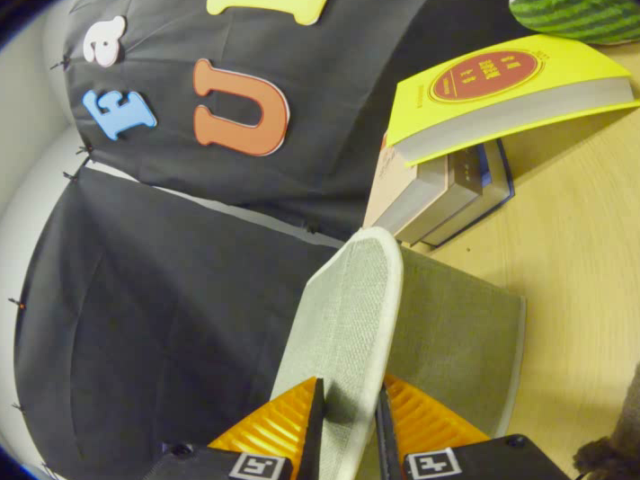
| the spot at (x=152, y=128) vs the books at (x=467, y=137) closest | The books at (x=467, y=137) |
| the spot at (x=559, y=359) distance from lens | 14.1 centimeters |
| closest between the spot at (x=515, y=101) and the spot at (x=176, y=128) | The spot at (x=515, y=101) |
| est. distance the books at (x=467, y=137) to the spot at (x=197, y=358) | 105.7 centimeters |
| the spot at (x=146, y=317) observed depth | 91.1 centimeters |
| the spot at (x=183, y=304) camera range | 94.0 centimeters |
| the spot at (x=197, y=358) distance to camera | 88.6 centimeters |
